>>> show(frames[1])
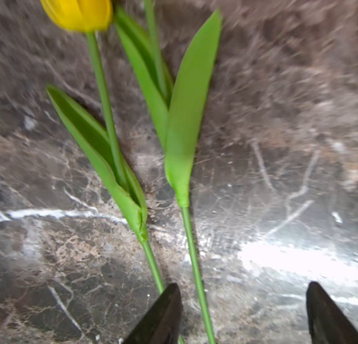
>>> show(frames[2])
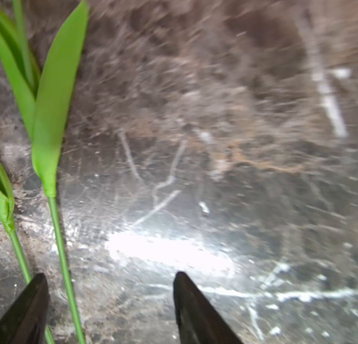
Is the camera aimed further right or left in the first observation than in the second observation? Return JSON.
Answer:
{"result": "left"}
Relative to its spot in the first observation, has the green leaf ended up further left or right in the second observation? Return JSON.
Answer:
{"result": "left"}
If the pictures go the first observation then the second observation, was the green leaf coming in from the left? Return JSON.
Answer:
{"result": "no"}
